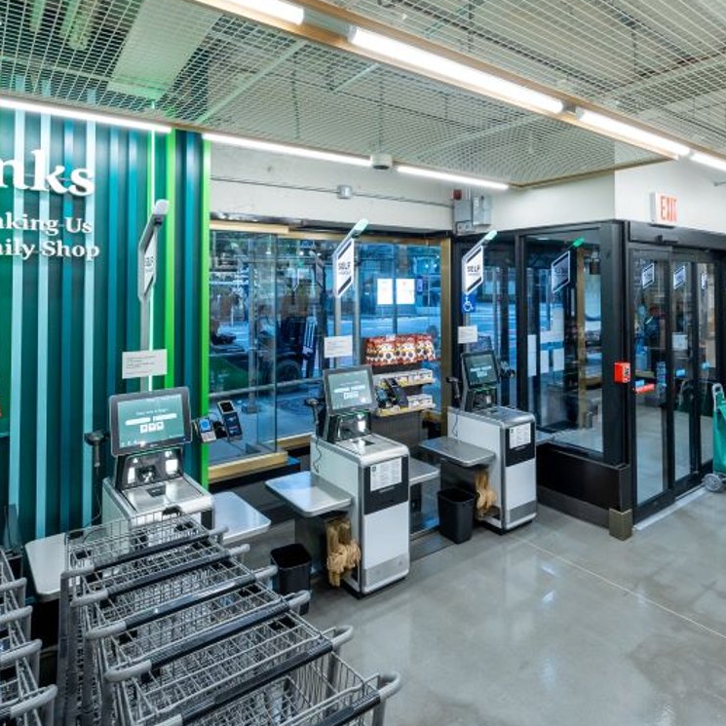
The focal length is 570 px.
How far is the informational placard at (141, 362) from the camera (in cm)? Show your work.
Opposite edges: (121, 366), (167, 362)
Actual size ≈ 29.9 cm
Size in the image = √((167 − 121)² + (366 − 362)²) = 46 px
Depth = focal length × actual size ÷ size in the image = 570 × 29.9 ÷ 46 = 370.5 cm
